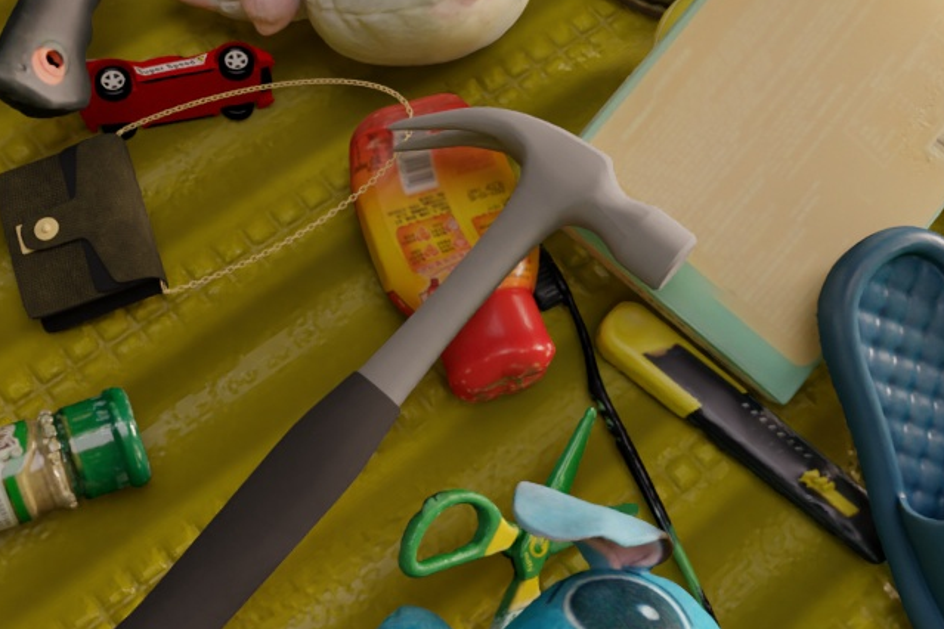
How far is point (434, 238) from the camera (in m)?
0.570
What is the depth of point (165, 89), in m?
0.603
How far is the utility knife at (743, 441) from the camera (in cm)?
59.4
